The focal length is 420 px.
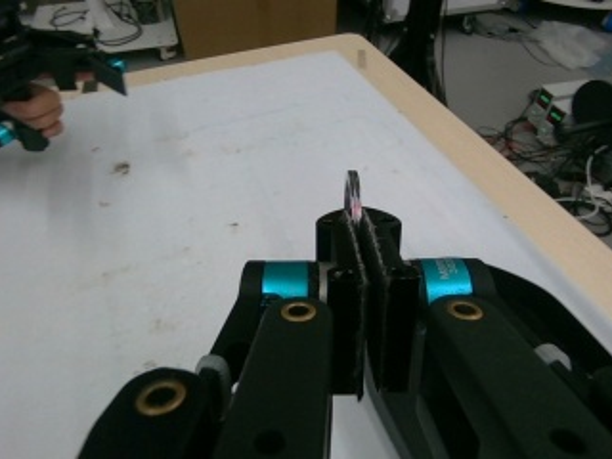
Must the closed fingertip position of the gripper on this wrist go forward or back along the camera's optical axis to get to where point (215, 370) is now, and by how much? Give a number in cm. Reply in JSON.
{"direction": "back", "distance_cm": 4.6}

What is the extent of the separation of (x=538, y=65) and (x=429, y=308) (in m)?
2.500

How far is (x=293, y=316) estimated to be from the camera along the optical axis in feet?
0.228

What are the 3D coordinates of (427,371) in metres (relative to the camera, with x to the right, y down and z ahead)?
(0.022, 0.026, 0.076)

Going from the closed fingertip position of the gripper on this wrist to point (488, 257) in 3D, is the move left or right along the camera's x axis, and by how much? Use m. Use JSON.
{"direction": "right", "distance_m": 0.153}

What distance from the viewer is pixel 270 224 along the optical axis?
39.6 centimetres

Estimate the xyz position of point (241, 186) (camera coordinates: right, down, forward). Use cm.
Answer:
(-6.6, -4.5, 43.3)

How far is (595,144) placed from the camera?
1.437 meters

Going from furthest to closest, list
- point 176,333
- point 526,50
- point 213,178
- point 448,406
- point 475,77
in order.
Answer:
point 526,50, point 475,77, point 213,178, point 176,333, point 448,406

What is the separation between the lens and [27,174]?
0.448 m

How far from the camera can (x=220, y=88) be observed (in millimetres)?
570

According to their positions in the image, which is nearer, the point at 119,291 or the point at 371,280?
the point at 371,280

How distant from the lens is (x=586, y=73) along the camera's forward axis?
2056mm

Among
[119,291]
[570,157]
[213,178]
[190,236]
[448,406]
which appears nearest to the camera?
[448,406]

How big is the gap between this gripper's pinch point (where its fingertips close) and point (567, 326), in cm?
26.3

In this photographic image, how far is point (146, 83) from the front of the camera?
0.598 m

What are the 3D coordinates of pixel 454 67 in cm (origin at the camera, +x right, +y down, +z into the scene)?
(75.3, -82.1, 209.2)

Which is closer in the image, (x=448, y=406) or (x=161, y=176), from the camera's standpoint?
(x=448, y=406)

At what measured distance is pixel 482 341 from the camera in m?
0.061

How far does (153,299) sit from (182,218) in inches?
3.58

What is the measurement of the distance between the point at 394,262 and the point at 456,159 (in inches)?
17.56

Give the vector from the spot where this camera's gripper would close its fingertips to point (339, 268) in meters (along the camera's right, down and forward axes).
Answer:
(-0.003, 0.002, -0.027)

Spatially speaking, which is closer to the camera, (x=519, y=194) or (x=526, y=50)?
(x=519, y=194)

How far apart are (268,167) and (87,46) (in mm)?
203

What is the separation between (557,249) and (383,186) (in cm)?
17.8

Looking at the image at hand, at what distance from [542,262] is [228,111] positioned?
0.393 meters

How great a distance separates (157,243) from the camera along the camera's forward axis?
0.380 m
